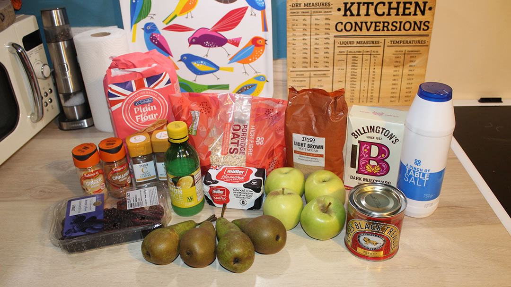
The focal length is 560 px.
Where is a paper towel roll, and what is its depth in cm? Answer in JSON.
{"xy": [98, 67], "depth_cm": 102.2}
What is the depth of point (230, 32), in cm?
105.2
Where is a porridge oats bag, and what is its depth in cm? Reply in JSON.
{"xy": [234, 129], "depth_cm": 93.7}
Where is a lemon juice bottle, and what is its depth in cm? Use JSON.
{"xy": [183, 172], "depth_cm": 83.1}
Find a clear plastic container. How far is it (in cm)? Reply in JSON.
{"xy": [109, 218], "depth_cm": 82.1}
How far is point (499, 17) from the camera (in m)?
1.065
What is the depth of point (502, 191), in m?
0.877
